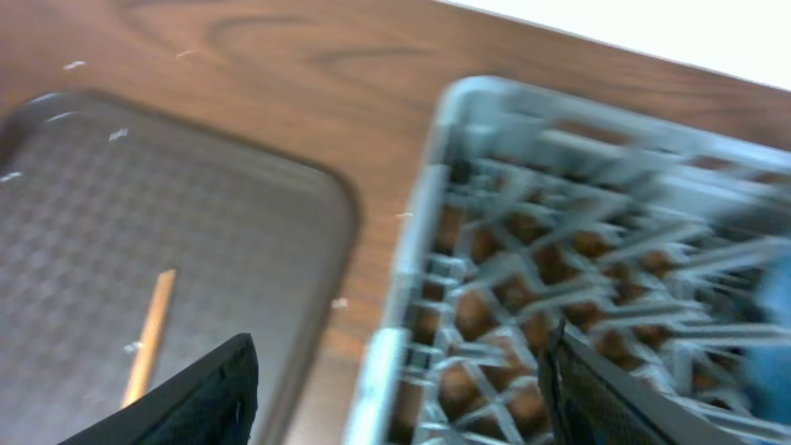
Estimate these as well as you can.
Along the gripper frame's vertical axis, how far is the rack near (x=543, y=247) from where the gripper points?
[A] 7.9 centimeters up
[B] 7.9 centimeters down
B
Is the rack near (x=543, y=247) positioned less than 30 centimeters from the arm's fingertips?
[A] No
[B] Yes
B
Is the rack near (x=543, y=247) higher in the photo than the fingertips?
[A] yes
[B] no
A
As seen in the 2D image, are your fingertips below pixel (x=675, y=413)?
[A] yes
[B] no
B
